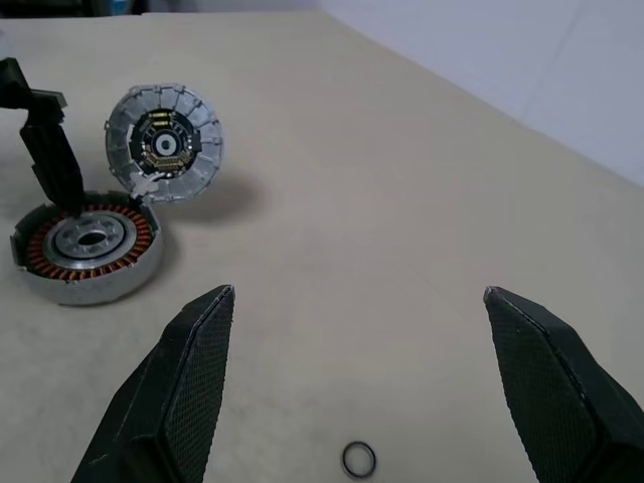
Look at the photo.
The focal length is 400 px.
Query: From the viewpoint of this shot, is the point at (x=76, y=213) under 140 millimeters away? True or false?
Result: false
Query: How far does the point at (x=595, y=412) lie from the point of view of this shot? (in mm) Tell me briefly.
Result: Its depth is about 63 millimeters.
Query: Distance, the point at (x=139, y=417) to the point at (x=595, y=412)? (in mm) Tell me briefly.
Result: I'd say 73 millimeters.
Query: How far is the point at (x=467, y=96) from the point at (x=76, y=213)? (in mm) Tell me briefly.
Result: Straight line: 593 millimeters.
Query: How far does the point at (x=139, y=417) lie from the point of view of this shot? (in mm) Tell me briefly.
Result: The camera is 63 millimeters from the point at (x=139, y=417).
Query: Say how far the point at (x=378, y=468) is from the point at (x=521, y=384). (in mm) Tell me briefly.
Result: They're about 97 millimeters apart.
